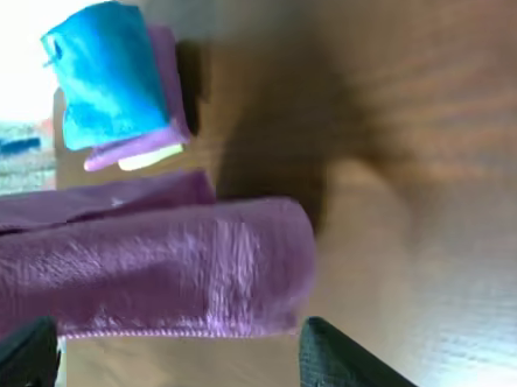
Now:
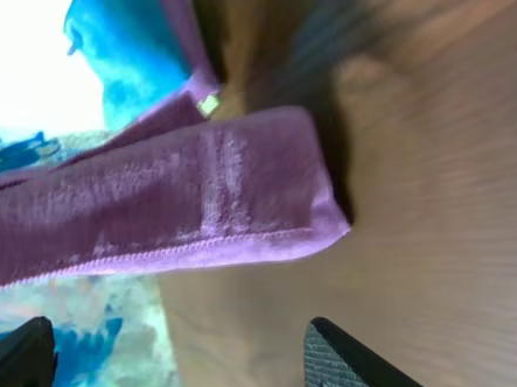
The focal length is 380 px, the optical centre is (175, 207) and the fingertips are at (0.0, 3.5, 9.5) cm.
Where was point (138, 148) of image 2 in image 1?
[151, 221]
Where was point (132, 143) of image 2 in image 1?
[143, 212]
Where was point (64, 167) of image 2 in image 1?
[71, 223]
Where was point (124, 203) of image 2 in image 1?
[131, 277]
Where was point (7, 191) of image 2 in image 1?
[4, 240]
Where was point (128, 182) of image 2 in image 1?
[139, 257]
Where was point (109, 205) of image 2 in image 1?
[115, 277]
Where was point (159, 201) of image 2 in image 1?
[166, 281]
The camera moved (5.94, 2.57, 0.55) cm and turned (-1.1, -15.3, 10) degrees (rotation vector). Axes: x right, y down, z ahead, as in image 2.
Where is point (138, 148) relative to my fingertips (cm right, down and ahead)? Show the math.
Match in image 1: (151, 221)
Lens distortion: small
Without the rotation = (151, 221) rotated by (1.1, 15.3, -10) degrees = (255, 209)
Disparity in x = 255 - 138 = 117 px
Pixels from centre = 255 - 175 = 80 px
Depth = (focal length * move right - pixels from centre * move ahead) / disparity = (380 * 5.94 - 80 * 0.55) / 117 = (2257.2 - 44) / 117 = 2213.2 / 117 = 18.9 cm
Right of the camera = (x - centre x) * depth / focal length = (138 - 175) * 18.9 / 380 = -1.8 cm
Down from the camera = (y - centre y) * depth / focal length = (148 - 207) * 18.9 / 380 = -2.9 cm
From the fingertips = (right, down, depth) - fingertips = (-1.8, -2.9, 18.9) - (0.0, 3.5, 9.5) = (-1.8, -6.4, 9.4) cm
Would the fingertips close on that exact spot? no
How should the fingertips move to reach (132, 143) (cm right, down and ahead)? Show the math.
Match in image 1: (143, 212)
Lens distortion: small
Without the rotation = (143, 212) rotated by (1.1, 15.3, -10) degrees = (246, 201)
Disparity in x = 246 - 132 = 114 px
Pixels from centre = 246 - 175 = 71 px
Depth = (focal length * move right - pixels from centre * move ahead) / disparity = (380 * 5.94 - 71 * 0.55) / 114 = (2257.2 - 39.05) / 114 = 2218.15 / 114 = 19.5 cm
Right of the camera = (x - centre x) * depth / focal length = (132 - 175) * 19.5 / 380 = -2.2 cm
Down from the camera = (y - centre y) * depth / focal length = (143 - 207) * 19.5 / 380 = -3.3 cm
From the fingertips = (right, down, depth) - fingertips = (-2.2, -3.3, 19.5) - (0.0, 3.5, 9.5) = (-2.2, -6.8, 10.0) cm
Would the fingertips close on that exact spot? no
